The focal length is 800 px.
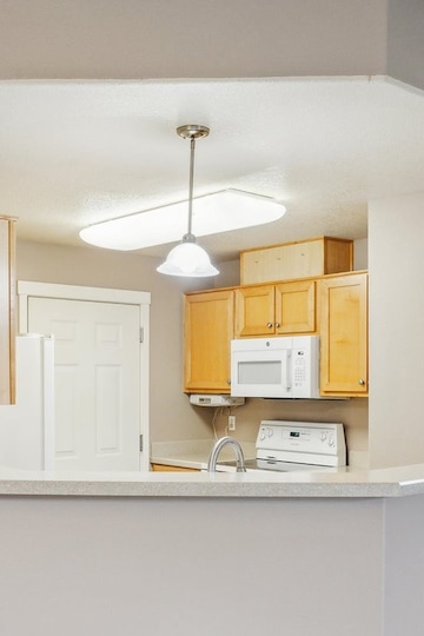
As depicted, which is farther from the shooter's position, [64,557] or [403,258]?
[403,258]

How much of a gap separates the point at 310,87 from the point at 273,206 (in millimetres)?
1128

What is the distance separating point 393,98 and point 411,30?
190 mm

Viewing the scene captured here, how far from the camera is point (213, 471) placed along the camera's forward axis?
2.78 meters

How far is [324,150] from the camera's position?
9.85 feet

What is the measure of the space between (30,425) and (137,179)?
1165 mm

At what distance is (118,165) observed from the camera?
321cm

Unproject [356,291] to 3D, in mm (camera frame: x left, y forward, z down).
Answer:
(-789, 4370, -142)

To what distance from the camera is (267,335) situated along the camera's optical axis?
496 cm

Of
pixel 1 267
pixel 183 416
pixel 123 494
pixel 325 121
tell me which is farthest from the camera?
pixel 183 416

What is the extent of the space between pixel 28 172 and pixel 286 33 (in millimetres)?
1379

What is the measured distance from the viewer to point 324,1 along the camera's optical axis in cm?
231

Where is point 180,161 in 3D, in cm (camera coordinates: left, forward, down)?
(12, 317, -61)

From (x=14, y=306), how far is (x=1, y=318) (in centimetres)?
9

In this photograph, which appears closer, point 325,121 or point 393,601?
point 393,601

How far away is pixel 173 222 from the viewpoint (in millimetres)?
3699

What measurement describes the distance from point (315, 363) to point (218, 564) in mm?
2458

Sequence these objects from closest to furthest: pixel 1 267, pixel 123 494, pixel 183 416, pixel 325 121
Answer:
1. pixel 123 494
2. pixel 325 121
3. pixel 1 267
4. pixel 183 416

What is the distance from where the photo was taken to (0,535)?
2296 millimetres

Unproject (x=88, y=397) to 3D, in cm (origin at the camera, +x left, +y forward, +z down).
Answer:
(80, 514, 52)

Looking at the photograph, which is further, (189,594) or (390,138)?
(390,138)

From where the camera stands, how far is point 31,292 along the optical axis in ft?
16.1

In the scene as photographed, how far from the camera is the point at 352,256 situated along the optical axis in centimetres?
490
